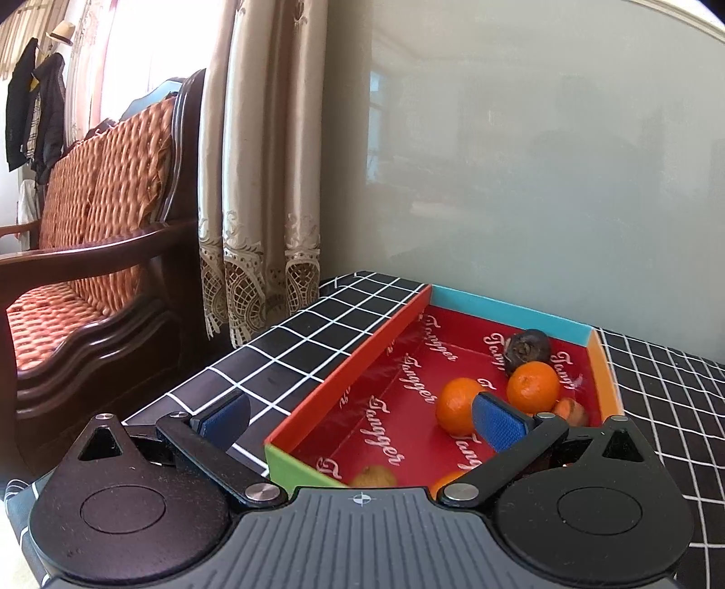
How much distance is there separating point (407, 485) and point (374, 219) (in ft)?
1.500

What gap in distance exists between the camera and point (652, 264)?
14.16 inches

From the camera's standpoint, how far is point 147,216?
0.552m

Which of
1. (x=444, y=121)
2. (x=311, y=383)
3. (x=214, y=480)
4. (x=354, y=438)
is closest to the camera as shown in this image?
(x=214, y=480)

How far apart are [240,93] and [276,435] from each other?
0.486 meters

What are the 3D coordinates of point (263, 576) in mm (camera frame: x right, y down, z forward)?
(-15, 39, 38)

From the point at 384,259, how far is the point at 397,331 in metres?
0.328

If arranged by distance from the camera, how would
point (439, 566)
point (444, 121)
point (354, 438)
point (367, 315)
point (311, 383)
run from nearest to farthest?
point (439, 566)
point (354, 438)
point (311, 383)
point (367, 315)
point (444, 121)

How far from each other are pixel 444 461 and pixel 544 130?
1.480ft

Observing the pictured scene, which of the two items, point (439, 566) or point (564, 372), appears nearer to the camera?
point (439, 566)

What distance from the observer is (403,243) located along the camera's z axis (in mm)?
549

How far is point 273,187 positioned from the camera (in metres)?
0.511

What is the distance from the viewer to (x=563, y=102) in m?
0.351

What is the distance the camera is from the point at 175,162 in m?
0.538

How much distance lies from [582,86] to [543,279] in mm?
307

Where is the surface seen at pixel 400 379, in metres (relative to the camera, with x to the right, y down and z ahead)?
(0.031, 0.056, 0.279)

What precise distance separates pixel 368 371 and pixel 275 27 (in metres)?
0.544

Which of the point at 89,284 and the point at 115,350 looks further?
the point at 89,284

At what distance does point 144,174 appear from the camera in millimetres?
553

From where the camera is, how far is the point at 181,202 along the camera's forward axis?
0.557 m

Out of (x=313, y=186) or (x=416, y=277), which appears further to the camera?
(x=416, y=277)

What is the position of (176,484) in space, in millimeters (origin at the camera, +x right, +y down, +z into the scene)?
(-39, 36, 57)

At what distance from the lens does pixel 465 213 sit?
0.484 m
